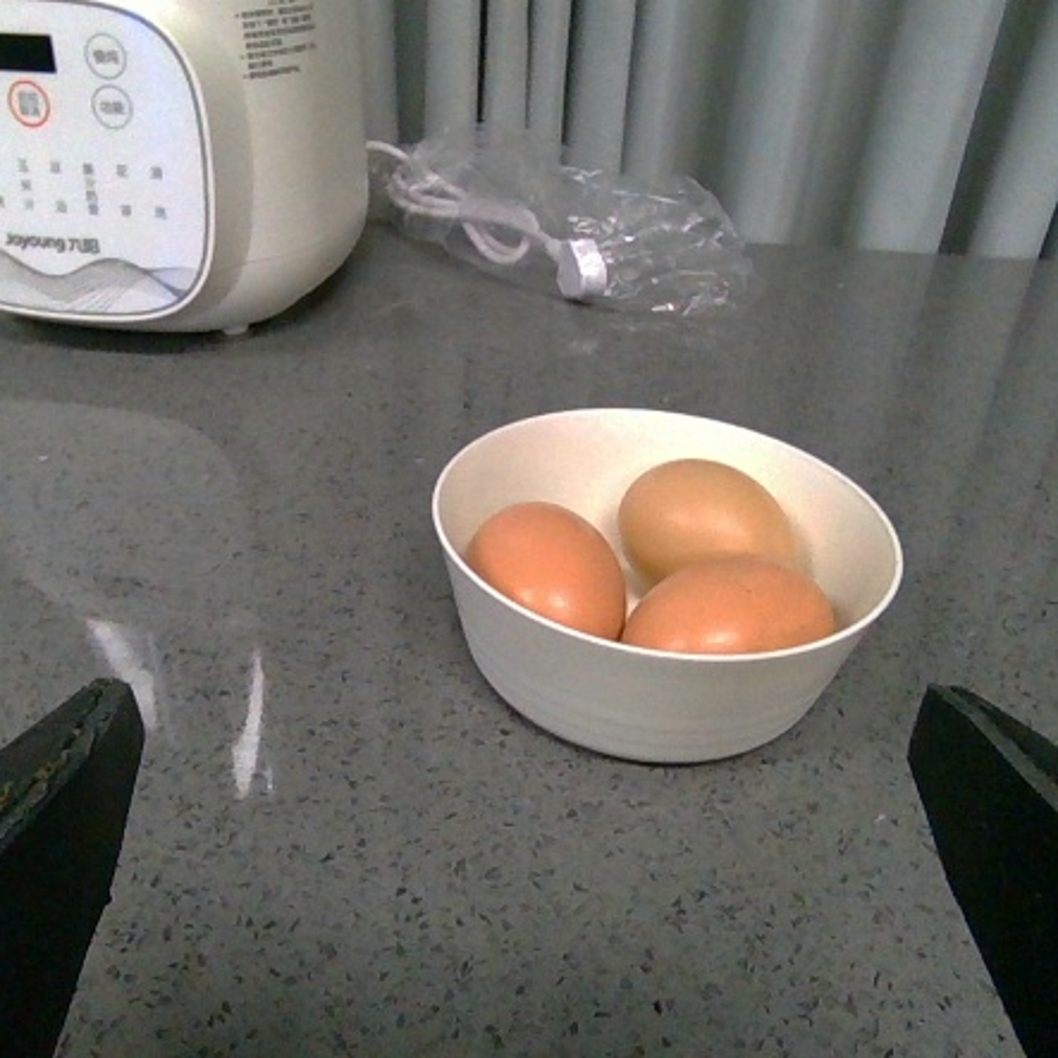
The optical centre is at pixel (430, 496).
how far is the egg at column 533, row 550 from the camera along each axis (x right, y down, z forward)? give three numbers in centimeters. (2.6, 1.4, 24.3)
